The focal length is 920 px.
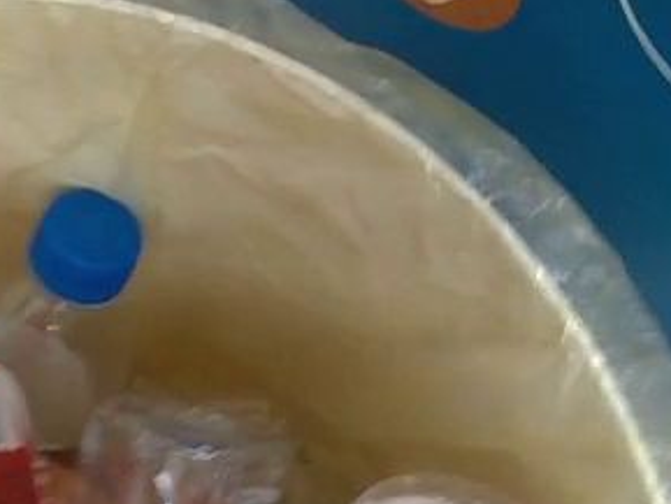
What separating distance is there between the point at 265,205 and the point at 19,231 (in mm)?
83

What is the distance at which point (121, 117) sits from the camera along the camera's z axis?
0.217 m

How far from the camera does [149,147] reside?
22.7 cm

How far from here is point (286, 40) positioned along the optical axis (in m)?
0.182

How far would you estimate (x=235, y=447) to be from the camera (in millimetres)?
231

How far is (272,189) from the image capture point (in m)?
0.221

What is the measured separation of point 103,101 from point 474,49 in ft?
0.359

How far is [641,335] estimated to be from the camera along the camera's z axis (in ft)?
0.573

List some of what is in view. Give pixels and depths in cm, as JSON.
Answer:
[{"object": "blue-capped bottle", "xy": [87, 247], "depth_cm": 24.8}]

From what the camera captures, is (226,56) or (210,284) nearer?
(226,56)

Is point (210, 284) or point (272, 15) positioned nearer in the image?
point (272, 15)

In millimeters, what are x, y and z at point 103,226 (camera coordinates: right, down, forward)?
(-65, -7, 251)

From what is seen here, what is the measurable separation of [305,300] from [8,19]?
11.6 centimetres

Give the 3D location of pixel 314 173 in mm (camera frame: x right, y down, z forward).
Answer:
(-5, -18, 205)

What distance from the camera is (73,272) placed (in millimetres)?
247

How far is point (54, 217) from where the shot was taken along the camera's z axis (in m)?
0.250

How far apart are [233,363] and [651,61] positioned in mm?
168

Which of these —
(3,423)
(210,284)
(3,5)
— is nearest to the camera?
(3,5)
